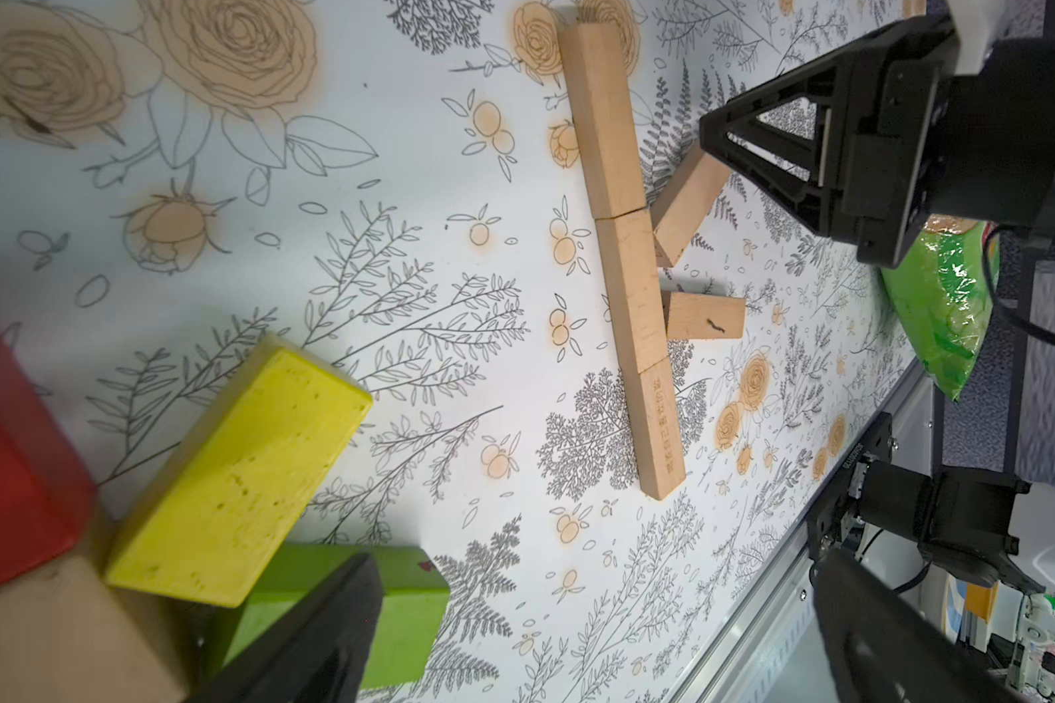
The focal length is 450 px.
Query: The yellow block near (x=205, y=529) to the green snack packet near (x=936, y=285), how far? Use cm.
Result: 53.1 cm
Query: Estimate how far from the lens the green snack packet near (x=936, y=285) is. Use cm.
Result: 42.3 cm
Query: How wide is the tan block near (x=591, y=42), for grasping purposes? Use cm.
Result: 2.7 cm
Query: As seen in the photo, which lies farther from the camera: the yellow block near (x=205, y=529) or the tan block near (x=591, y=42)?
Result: the tan block
